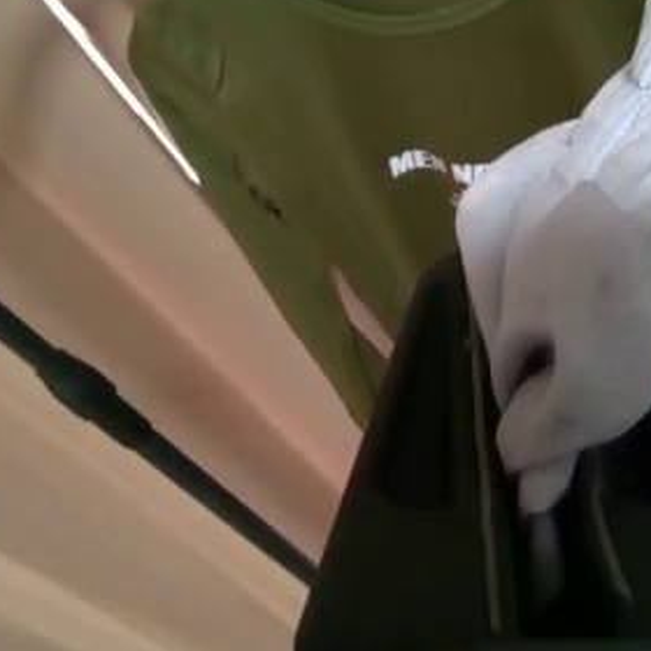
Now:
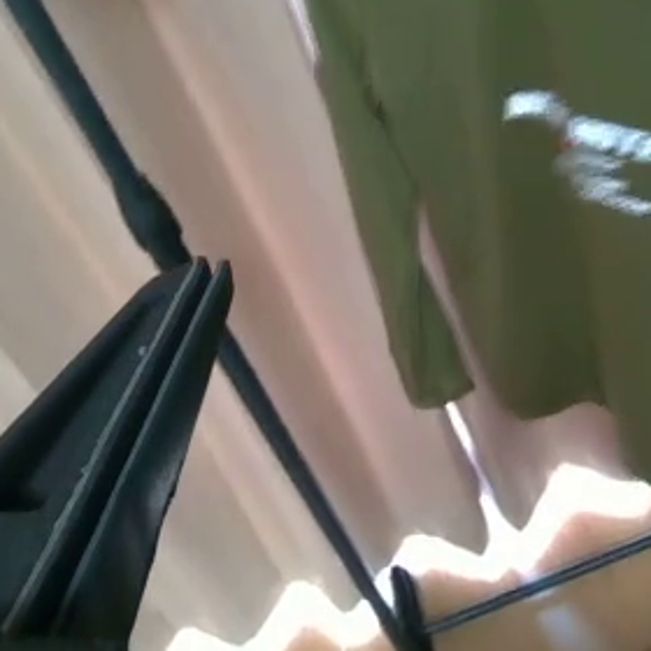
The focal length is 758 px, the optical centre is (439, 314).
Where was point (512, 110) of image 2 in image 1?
[396, 170]
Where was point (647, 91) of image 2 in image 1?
[510, 124]
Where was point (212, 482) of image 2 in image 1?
[231, 589]
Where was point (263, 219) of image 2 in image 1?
[197, 332]
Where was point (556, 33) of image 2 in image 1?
[410, 96]
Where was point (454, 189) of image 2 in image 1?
[366, 254]
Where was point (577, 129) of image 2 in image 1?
[461, 172]
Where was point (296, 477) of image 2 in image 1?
[308, 566]
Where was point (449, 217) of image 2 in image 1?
[370, 279]
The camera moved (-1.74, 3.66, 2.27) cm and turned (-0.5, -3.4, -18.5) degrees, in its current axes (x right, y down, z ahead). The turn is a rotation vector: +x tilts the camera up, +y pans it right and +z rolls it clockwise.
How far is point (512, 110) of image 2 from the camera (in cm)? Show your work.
Match in image 1: (396, 170)
Lens distortion: small
Without the rotation = (396, 170) rotated by (0.5, 3.4, 18.5) degrees = (489, 164)
Shift in y = 164 - 110 = 54 px
Pixels from centre = 164 - 314 = -150 px
Depth = (focal length * move down - pixels from centre * move ahead) / shift = (758 * 3.66 - (-150) * 2.27) / 54 = (2774.28 - (-340.5)) / 54 = 3114.78 / 54 = 57.7 cm
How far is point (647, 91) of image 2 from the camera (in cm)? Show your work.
Match in image 1: (510, 124)
Lens distortion: small
Without the rotation = (510, 124) rotated by (0.5, 3.4, 18.5) degrees = (614, 155)
Shift in y = 155 - 91 = 64 px
Pixels from centre = 155 - 314 = -159 px
Depth = (focal length * move down - pixels from centre * move ahead) / shift = (758 * 3.66 - (-159) * 2.27) / 64 = (2774.28 - (-360.93)) / 64 = 3135.21 / 64 = 49.0 cm
